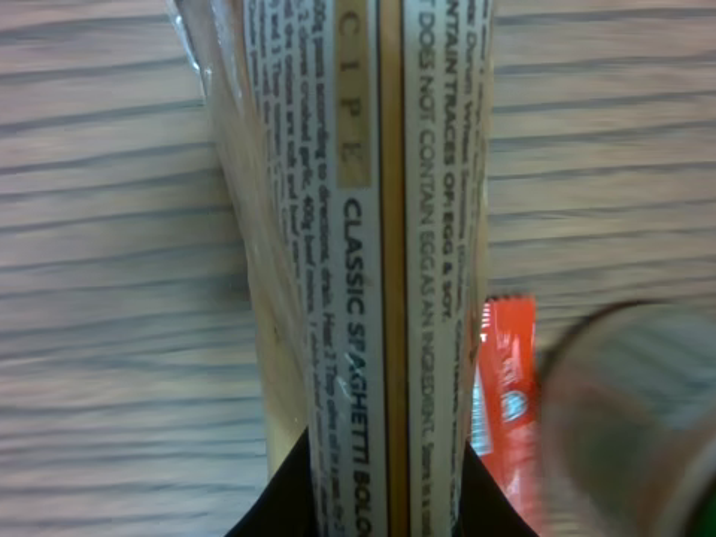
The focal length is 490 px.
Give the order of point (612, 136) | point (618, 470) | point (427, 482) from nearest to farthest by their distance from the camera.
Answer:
point (427, 482), point (618, 470), point (612, 136)

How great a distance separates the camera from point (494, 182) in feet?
0.411

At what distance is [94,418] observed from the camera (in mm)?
129

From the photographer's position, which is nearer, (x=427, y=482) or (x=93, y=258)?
(x=427, y=482)

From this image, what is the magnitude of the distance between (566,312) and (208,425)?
0.338 ft

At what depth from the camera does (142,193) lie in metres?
0.120

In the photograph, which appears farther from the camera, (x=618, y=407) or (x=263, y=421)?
(x=263, y=421)

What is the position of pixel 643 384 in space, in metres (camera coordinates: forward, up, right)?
(0.109, -0.027, 0.067)

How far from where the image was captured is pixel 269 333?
12.8 cm

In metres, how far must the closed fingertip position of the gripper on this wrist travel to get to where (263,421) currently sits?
0.050

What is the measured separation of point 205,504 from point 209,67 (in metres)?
0.114

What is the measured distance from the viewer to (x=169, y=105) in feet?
0.383

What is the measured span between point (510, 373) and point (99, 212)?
4.51 inches

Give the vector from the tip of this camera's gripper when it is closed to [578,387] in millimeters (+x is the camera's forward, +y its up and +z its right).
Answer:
(31, 3, 52)

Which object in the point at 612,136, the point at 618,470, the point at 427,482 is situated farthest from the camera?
the point at 612,136

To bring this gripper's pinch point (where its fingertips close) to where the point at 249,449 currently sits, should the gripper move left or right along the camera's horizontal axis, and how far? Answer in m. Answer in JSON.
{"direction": "left", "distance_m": 0.036}

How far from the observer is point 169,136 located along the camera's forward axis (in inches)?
4.64

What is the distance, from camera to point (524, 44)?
119 mm

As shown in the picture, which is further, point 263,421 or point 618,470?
point 263,421

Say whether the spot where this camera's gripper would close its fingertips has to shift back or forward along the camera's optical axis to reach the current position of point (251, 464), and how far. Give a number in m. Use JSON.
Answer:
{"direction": "forward", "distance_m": 0.040}

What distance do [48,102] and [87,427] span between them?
80 mm

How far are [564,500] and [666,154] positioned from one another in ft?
0.341

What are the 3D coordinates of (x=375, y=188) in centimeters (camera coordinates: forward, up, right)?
(5.2, 0.9, 0.2)

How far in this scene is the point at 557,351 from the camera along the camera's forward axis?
136mm

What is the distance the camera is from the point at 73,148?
0.117 m

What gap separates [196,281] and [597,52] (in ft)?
0.390

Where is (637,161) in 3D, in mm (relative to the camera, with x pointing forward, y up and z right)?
(127, 29, 77)
